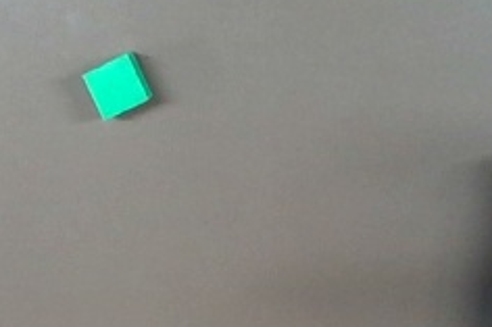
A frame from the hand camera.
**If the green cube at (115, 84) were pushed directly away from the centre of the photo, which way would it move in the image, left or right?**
left

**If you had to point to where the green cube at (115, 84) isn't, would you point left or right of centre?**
right

